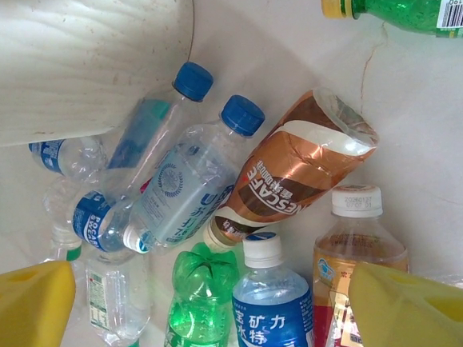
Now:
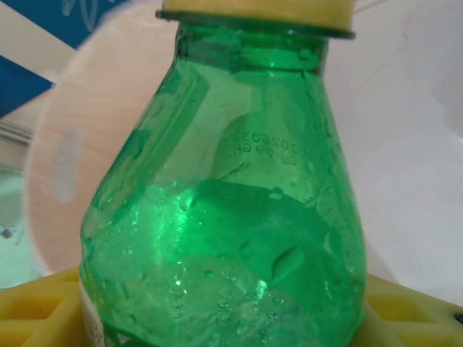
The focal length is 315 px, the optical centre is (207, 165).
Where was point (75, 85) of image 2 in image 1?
out of view
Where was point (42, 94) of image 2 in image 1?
out of view
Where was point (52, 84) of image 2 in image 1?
out of view
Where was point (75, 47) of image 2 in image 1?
out of view
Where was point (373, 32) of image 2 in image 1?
out of view
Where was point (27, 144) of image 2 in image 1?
out of view
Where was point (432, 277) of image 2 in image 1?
[340, 27]
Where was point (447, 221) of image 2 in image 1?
out of view
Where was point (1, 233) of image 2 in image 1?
out of view
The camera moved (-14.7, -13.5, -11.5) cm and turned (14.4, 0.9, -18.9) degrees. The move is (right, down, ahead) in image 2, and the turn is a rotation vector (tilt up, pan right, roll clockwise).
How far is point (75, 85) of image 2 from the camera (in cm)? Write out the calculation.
Same point in image 1: out of view, so can't triangulate
Estimated depth ~ 34.8 cm
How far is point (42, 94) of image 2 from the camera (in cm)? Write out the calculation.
Same point in image 1: out of view, so can't triangulate
Estimated depth ~ 72.7 cm
